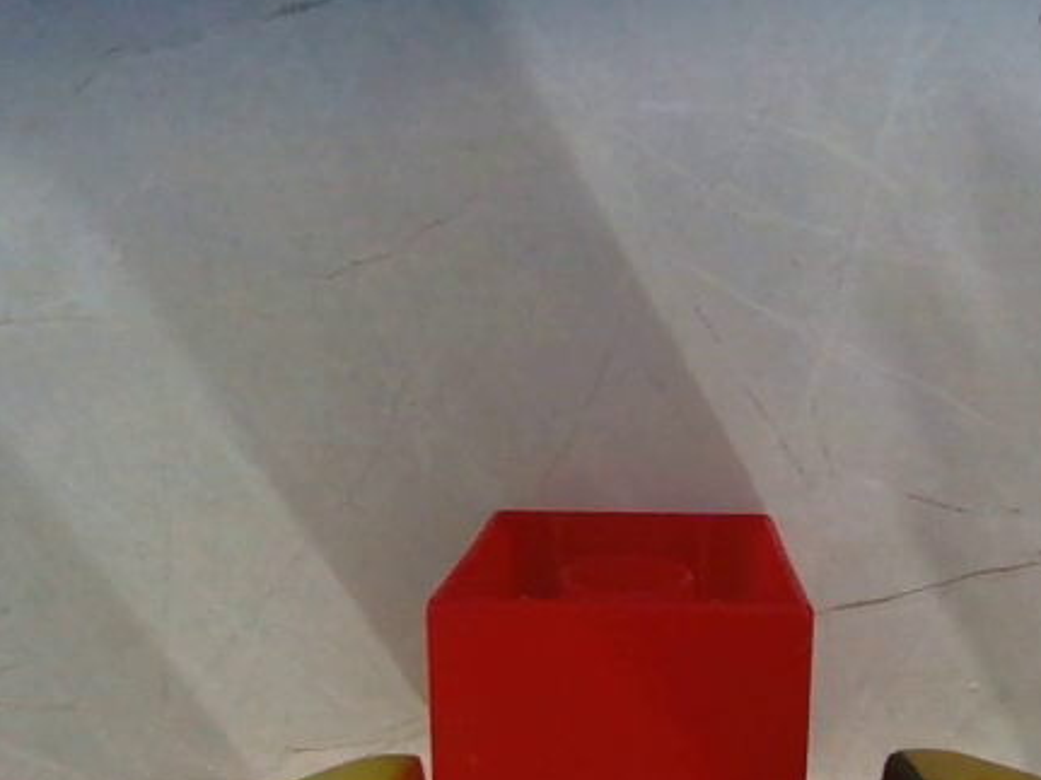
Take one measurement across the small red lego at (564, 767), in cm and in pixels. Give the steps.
Physical size ~ 3.1 cm
Edges: (435, 767), (805, 767)
Size in pixels = 805 - 435 = 370 px
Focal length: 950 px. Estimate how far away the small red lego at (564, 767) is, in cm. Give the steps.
Depth = focal length * physical size / size in pixels = 950 * 3.1 / 370 = 8.0 cm
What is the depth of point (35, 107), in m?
0.10
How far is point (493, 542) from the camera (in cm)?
9.8
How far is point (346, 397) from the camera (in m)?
0.11
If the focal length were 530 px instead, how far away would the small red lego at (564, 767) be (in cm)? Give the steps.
Depth = focal length * physical size / size in pixels = 530 * 3.1 / 370 = 4.4 cm
